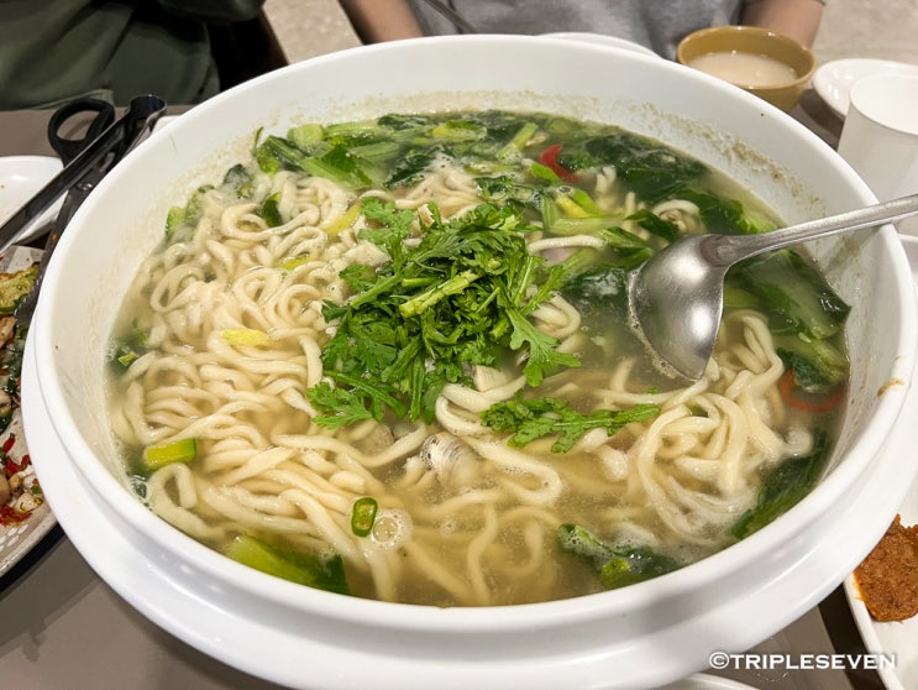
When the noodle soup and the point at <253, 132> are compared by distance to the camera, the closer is the noodle soup.
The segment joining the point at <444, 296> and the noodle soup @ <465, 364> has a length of 30 millimeters.
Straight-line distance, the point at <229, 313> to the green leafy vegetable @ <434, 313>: 105 millimeters.
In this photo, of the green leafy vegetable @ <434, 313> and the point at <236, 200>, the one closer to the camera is the green leafy vegetable @ <434, 313>.
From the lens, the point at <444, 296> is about 396 millimeters away.
